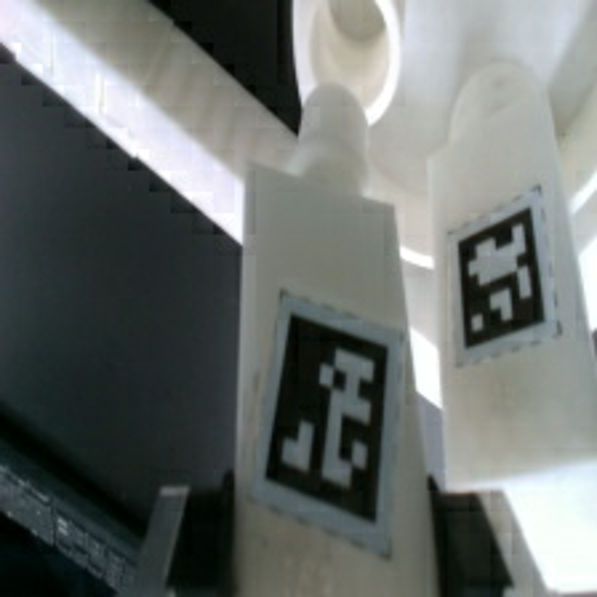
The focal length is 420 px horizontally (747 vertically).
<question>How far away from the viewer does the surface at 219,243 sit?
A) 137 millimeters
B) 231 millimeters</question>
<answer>B</answer>
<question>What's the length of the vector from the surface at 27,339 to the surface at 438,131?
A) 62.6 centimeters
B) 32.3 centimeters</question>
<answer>B</answer>
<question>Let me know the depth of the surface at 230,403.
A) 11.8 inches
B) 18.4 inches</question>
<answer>A</answer>
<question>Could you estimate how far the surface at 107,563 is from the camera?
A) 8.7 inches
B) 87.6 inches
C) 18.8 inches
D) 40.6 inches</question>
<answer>C</answer>
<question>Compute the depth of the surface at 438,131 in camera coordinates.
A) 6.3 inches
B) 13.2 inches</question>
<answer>A</answer>
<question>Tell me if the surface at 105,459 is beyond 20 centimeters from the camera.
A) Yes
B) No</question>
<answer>A</answer>
